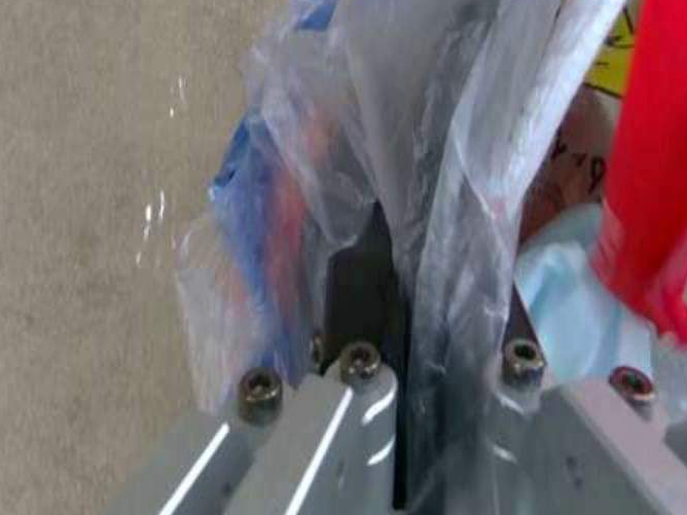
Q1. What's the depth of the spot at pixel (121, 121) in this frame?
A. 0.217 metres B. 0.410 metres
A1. B.

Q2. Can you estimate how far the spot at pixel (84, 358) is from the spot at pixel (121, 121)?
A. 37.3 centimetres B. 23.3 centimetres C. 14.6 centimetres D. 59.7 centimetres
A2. C.

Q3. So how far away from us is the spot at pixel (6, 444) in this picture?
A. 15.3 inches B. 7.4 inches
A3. A.

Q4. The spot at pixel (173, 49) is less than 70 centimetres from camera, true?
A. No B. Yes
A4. B.

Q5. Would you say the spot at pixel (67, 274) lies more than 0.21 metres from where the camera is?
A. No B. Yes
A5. B.

